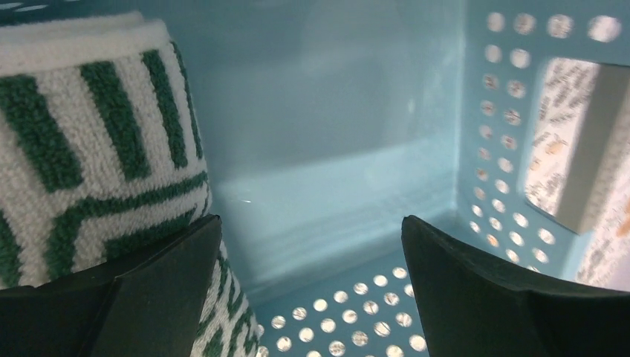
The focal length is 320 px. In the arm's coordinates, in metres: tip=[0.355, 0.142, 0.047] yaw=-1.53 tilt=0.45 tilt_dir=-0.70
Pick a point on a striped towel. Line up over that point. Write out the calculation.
Striped towel: at (105, 189)
Spot straight below the gripper: (288, 177)
Gap right in the image ≈ -0.069 m
Gap up in the image ≈ 0.042 m (measured parallel to the ground, though from here the point appears below the landing spot)
Image right, in the arm's axes = (cos(yaw), sin(yaw)) = (cos(-1.53), sin(-1.53)) = (0.041, -0.999)
Image up, in the arm's axes = (-sin(yaw), cos(yaw)) = (0.999, 0.041)
Move = gap right × image right + gap up × image up = -0.069 × (0.041, -0.999) + 0.042 × (0.999, 0.041) = (0.039, 0.071) m
Goal = tip + move = (0.355, 0.142) + (0.039, 0.071) = (0.394, 0.213) m
Length of the move = √(0.039² + 0.071²) = 0.081 m
Already lined up (within 0.02 m)? 0.081 ≥ 0.02, so no
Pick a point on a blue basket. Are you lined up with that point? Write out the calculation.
Blue basket: at (368, 97)
Spot straight below the gripper: (288, 177)
Gap right in the image ≈ 0.046 m
Gap up in the image ≈ 0.043 m
Image right, in the arm's axes = (cos(yaw), sin(yaw)) = (cos(-1.53), sin(-1.53)) = (0.041, -0.999)
Image up, in the arm's axes = (-sin(yaw), cos(yaw)) = (0.999, 0.041)
Move = gap right × image right + gap up × image up = 0.046 × (0.041, -0.999) + 0.043 × (0.999, 0.041) = (0.045, -0.044) m
Goal = tip + move = (0.355, 0.142) + (0.045, -0.044) = (0.400, 0.098) m
Length of the move = √(0.045² + (-0.044)²) = 0.063 m
Lined up (within 0.02 m)? 0.063 ≥ 0.02, so no
